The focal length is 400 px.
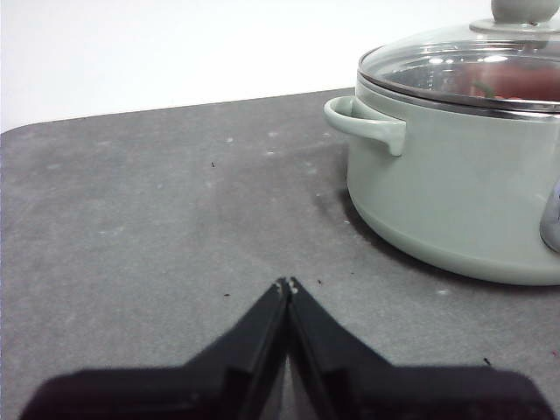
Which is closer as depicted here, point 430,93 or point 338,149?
point 430,93

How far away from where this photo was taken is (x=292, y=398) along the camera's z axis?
0.232m

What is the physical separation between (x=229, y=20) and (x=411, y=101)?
0.543m

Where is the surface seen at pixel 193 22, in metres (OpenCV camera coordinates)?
(-0.159, -0.323, 0.684)

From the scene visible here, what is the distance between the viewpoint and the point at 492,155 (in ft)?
0.775

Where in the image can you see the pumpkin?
(525, 86)

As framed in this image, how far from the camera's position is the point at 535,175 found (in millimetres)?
231

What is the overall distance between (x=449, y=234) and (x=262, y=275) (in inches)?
5.72

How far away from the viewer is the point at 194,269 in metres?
0.334

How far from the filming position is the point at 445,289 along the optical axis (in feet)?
0.983

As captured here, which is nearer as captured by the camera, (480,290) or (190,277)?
(480,290)

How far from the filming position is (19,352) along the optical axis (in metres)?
0.269

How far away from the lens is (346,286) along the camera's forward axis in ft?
1.011

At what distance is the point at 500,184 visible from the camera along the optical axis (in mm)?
241

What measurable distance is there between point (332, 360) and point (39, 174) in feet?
1.796

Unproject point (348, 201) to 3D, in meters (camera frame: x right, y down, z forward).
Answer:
(0.065, -0.009, 0.416)

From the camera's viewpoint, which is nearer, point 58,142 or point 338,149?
point 338,149
